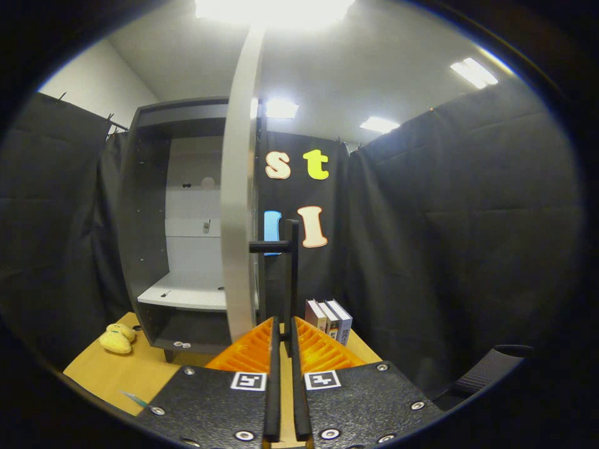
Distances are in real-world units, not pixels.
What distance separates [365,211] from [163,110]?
1326 millimetres

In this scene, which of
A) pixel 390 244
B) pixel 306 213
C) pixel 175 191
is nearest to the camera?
pixel 175 191

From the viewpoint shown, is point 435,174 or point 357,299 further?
point 357,299

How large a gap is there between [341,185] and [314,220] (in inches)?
17.97

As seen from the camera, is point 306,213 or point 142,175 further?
point 306,213

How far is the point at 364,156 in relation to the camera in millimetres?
1500

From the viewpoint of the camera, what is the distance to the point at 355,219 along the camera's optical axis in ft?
4.773

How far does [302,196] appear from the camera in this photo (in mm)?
1497

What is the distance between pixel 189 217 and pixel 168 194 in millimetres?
126

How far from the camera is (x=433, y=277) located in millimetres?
793

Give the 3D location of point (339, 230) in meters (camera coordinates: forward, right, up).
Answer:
(1.513, 0.302, -0.049)

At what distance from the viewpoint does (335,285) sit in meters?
1.377

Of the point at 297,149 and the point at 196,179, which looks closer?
the point at 196,179

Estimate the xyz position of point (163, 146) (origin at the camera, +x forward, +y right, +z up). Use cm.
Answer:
(53.1, -45.3, 31.0)

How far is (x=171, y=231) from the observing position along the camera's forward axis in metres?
0.599

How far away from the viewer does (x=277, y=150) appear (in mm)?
1538

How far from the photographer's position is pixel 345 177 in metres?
1.679

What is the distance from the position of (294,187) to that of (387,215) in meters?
0.705

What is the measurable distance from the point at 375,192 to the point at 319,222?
472 millimetres

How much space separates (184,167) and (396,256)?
44.99 inches

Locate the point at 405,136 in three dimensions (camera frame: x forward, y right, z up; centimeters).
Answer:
(102.2, 66.0, 62.4)

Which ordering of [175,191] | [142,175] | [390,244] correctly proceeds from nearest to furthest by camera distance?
[142,175] → [175,191] → [390,244]

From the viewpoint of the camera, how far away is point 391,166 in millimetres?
1182
